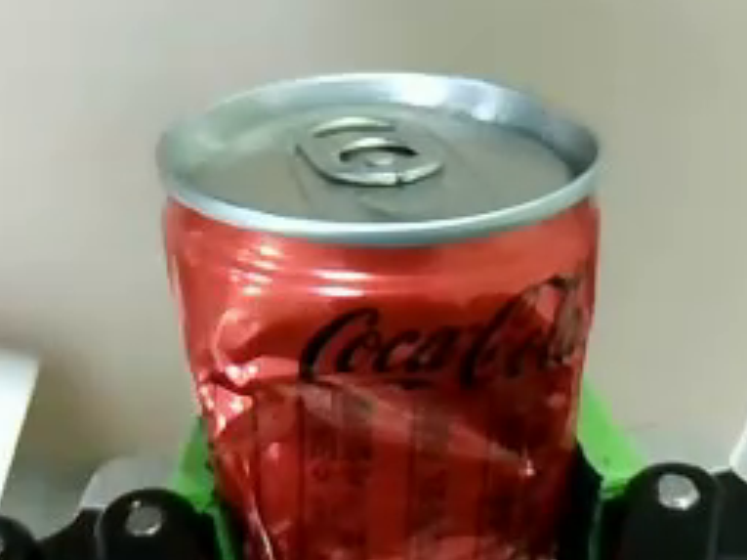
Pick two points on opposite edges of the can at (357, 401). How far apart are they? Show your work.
Real size: about 4.2 cm
Edge pixels: (199, 407), (577, 395)
Apparent size = sqrt((577 - 199)^2 + (407 - 395)^2) = 378 px
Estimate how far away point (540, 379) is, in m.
0.110
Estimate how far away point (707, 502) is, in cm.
10.3
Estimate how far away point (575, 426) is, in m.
0.127
